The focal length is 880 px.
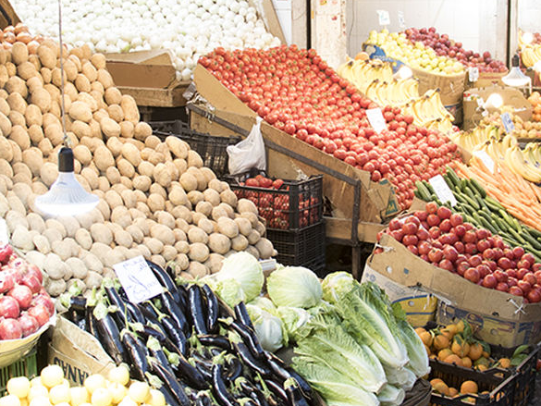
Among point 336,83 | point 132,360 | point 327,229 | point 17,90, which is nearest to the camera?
point 132,360

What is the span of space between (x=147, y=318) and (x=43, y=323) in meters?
0.48

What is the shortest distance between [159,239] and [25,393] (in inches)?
73.3

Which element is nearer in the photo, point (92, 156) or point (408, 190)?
point (92, 156)

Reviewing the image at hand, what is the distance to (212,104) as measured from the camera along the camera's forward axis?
777 cm

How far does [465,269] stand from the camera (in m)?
5.52

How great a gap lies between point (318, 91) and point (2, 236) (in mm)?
4761

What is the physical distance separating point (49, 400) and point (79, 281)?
1.18m

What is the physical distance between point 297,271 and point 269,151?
7.92 feet

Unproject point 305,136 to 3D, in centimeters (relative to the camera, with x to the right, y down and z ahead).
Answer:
(29, -54, 720)

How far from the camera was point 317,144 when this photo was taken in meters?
7.13

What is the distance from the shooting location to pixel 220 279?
4.86 meters

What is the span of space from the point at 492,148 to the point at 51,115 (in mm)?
4375

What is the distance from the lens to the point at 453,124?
33.7 ft

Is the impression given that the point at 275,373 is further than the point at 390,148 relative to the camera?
No

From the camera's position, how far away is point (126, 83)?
27.6 ft

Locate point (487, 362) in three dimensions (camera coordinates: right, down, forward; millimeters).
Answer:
(1237, 905, 5057)

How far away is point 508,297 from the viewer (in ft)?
17.4

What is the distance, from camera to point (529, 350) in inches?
210

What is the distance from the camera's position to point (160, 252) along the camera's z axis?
17.0 ft

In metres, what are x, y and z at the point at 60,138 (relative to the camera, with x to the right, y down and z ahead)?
(-1.32, -0.41, 5.52)

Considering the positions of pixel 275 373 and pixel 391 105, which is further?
pixel 391 105

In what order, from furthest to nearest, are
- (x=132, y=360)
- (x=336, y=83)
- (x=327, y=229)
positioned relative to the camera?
(x=336, y=83)
(x=327, y=229)
(x=132, y=360)
